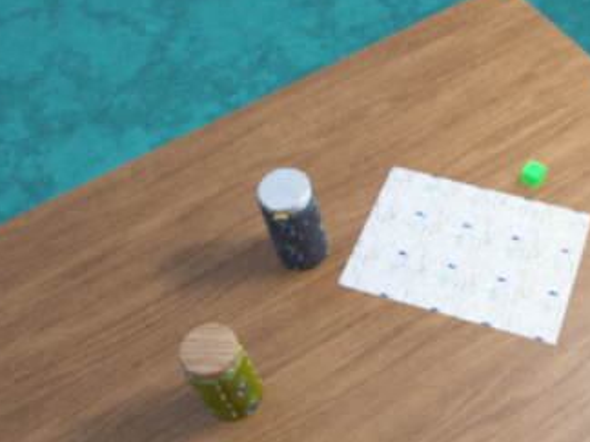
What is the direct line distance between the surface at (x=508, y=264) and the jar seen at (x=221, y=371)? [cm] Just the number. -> 40.9
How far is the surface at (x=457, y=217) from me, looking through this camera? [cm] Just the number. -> 112.9
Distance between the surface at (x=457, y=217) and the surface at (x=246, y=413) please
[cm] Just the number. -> 39.0
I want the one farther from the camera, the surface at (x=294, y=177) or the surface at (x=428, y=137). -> surface at (x=428, y=137)
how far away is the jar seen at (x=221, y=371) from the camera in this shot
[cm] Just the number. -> 91.2
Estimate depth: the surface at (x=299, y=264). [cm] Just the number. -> 110.1
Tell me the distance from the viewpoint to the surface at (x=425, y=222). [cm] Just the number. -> 113.3
